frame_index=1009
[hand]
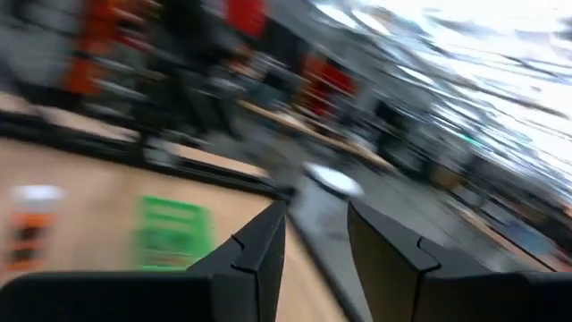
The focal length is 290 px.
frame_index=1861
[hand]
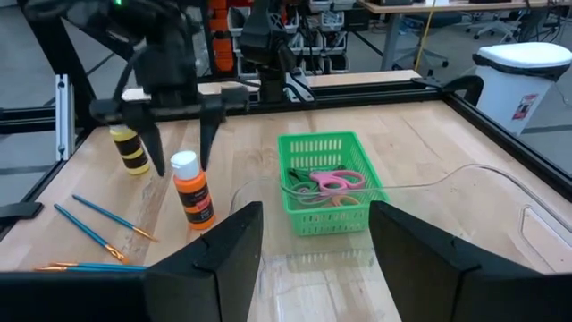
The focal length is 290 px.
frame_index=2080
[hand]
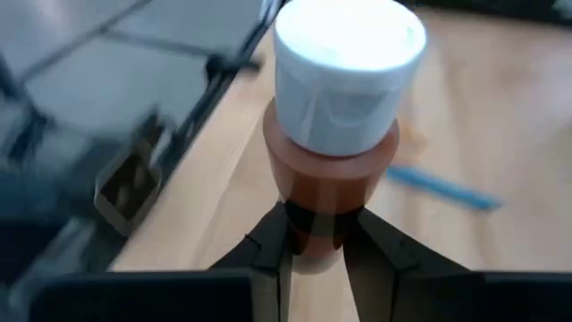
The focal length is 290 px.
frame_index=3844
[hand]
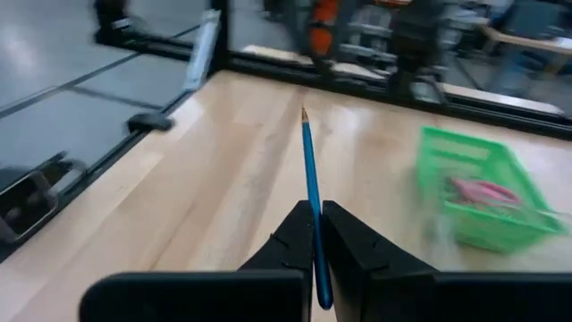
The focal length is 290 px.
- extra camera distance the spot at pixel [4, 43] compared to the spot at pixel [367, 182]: 6.8 ft
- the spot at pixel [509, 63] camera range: 7.2 ft
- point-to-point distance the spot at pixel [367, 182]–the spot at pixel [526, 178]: 0.6 ft
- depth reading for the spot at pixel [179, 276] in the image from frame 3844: 0.1 ft
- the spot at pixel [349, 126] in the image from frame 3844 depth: 1.6 ft
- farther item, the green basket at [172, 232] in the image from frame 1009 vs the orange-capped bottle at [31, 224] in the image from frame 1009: The green basket
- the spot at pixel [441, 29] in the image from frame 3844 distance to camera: 1.6 ft
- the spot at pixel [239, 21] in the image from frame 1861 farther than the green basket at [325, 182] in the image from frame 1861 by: 5.4 ft
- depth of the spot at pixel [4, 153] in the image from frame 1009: 1.6 ft
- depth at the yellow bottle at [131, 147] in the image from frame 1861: 1.4 ft
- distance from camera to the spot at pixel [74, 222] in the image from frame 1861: 1.2 ft
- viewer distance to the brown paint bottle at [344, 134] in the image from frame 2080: 0.2 ft
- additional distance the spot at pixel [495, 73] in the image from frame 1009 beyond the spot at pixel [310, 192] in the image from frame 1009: 7.3 ft
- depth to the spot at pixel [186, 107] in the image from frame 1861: 1.1 ft
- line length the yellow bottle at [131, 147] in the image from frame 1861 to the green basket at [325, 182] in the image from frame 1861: 0.9 ft
